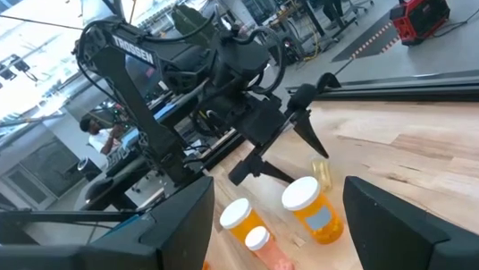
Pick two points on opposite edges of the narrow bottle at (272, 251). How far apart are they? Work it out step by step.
Physical size ≈ 2.3 cm
Endpoints: (262, 261), (278, 246)
Apparent size = √((278 − 262)² + (261 − 246)²) = 22 px
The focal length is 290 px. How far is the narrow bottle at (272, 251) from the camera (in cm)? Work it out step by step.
Distance = focal length × physical size ÷ apparent size = 290 × 2.3 ÷ 22 = 30.3 cm
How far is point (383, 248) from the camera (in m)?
0.075
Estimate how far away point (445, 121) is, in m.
0.364
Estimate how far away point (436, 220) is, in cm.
6.7
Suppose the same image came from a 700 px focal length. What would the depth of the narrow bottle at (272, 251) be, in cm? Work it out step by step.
Distance = focal length × physical size ÷ apparent size = 700 × 2.3 ÷ 22 = 73.2 cm
